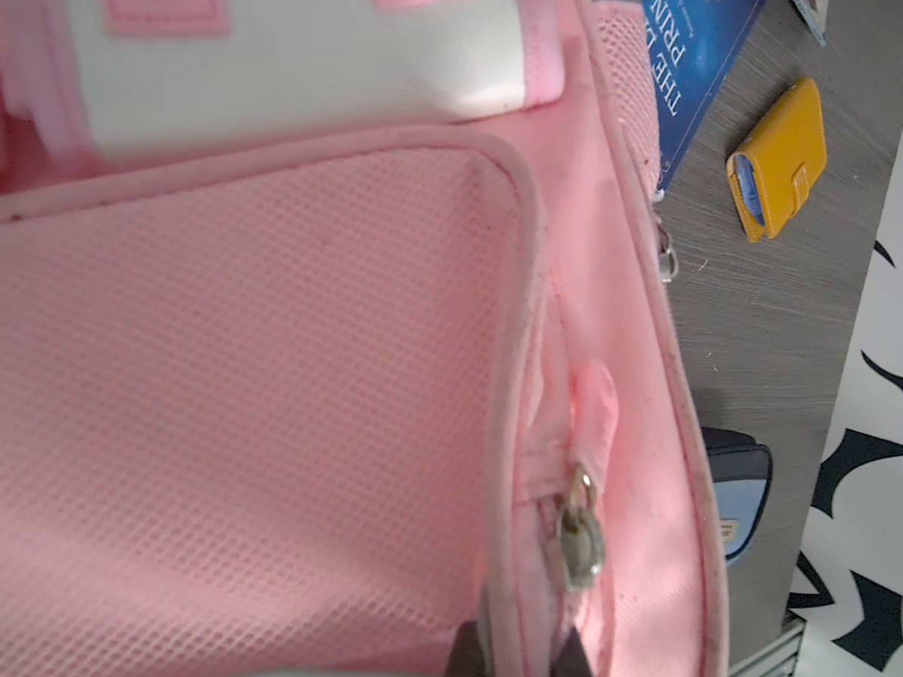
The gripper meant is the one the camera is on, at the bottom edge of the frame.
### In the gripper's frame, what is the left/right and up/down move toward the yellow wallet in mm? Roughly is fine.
For a straight-on approach to the yellow wallet, shift the end effector 213 mm to the right and 49 mm up.

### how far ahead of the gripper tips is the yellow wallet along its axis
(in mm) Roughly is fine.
The remaining forward travel before the fingers are even with the yellow wallet is 350 mm.

